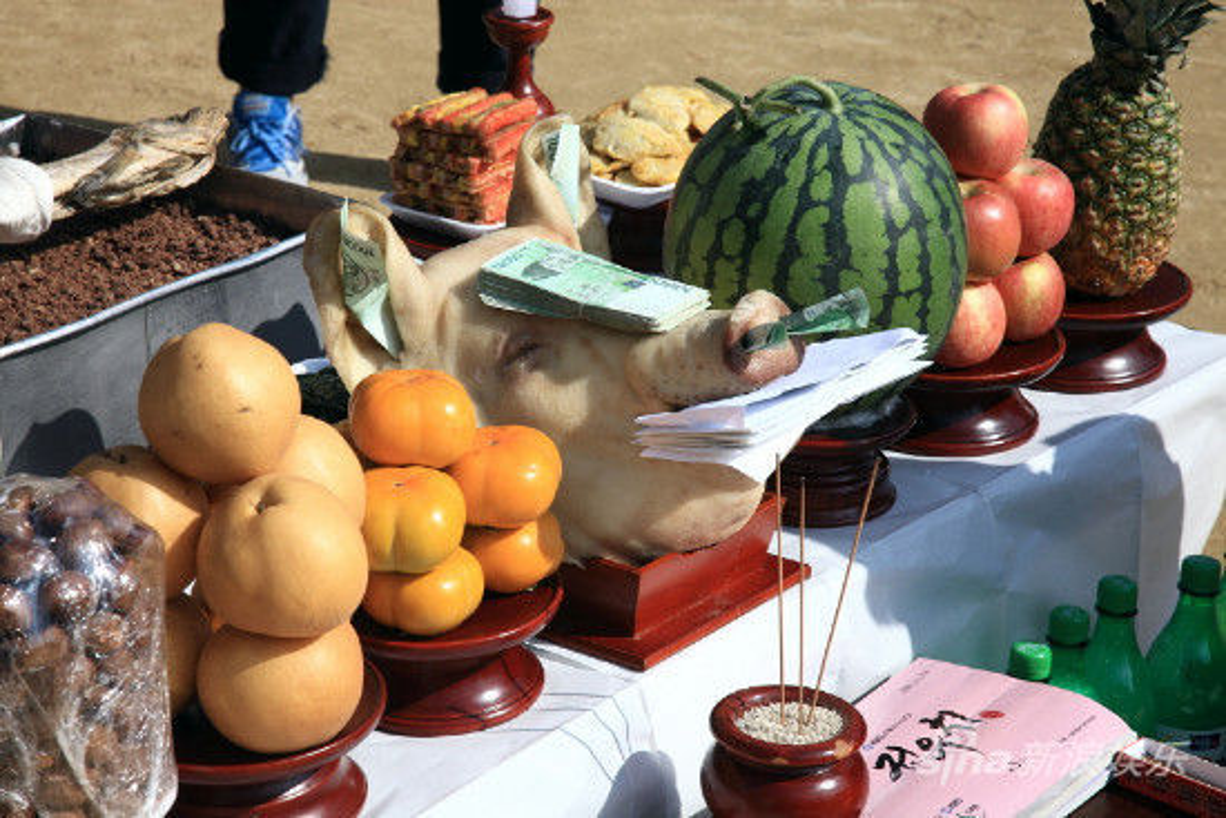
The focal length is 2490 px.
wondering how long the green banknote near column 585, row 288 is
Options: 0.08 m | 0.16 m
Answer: 0.16 m
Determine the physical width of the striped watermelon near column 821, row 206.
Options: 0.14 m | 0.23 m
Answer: 0.23 m
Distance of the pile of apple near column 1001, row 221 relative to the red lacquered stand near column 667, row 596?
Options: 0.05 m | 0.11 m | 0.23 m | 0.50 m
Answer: 0.50 m
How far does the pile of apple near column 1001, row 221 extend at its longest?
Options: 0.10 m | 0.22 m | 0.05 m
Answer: 0.22 m
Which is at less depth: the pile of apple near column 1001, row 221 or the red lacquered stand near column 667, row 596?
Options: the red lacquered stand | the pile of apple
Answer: the red lacquered stand
